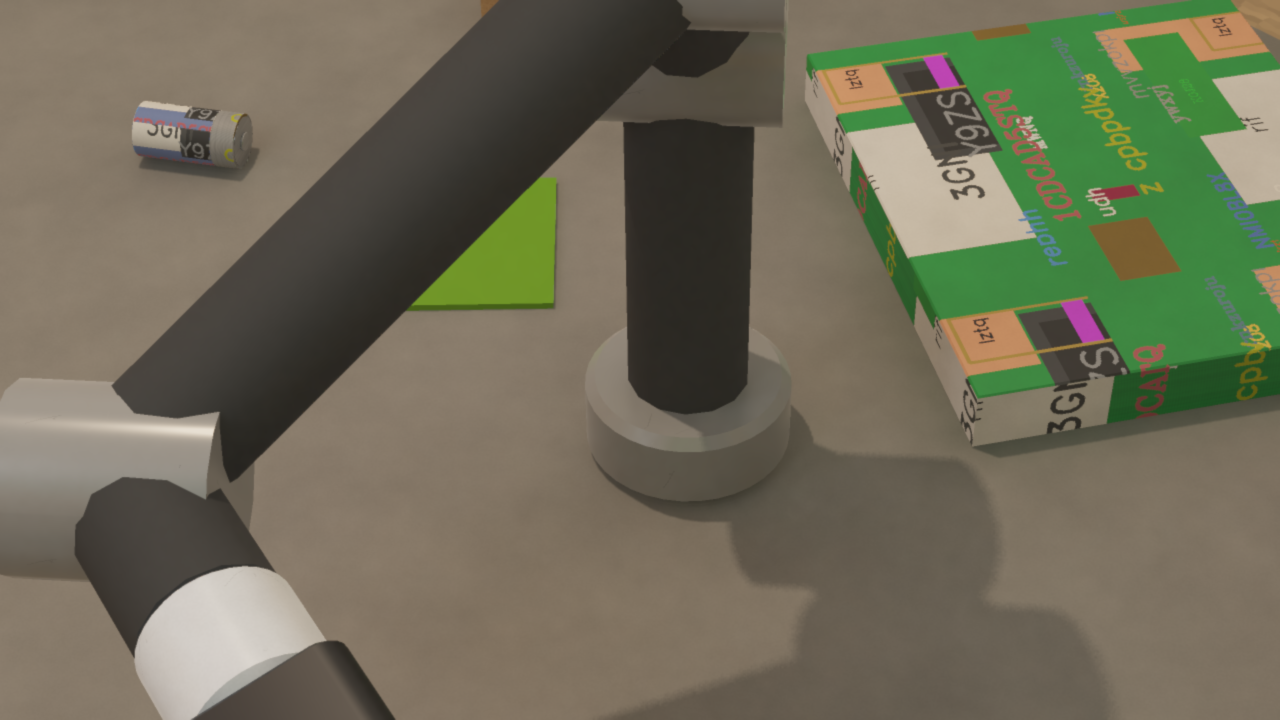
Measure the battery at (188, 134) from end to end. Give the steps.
Actual span ≈ 5.5 cm
Edges: (132, 127), (251, 142)
Span in the image = √((251 - 132)² + (142 - 127)²) = 120 px
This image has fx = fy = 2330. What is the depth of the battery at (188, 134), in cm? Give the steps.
Distance = focal length · actual span / span in the image = 2330 · 5.5 / 120 = 106.8 cm
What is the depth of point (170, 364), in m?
0.711
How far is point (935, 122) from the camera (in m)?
1.066
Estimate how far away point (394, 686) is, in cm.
85.6
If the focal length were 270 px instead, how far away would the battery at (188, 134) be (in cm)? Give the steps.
Distance = focal length · actual span / span in the image = 270 · 5.5 / 120 = 12.4 cm
